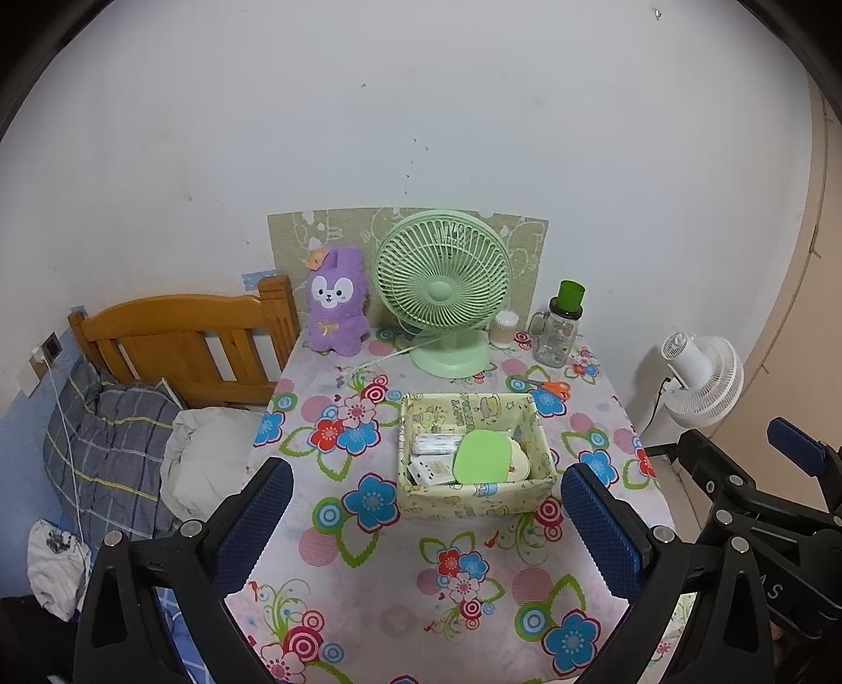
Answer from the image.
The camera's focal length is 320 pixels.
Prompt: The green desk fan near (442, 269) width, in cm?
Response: 21.2 cm.

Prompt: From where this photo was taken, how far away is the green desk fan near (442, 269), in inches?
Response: 17.6 in.

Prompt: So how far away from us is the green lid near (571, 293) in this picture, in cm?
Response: 56.6 cm.

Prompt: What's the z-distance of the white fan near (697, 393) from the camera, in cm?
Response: 65.5 cm.

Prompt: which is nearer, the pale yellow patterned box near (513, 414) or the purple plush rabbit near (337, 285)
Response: The pale yellow patterned box.

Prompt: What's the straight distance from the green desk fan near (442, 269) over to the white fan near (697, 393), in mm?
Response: 785 mm.

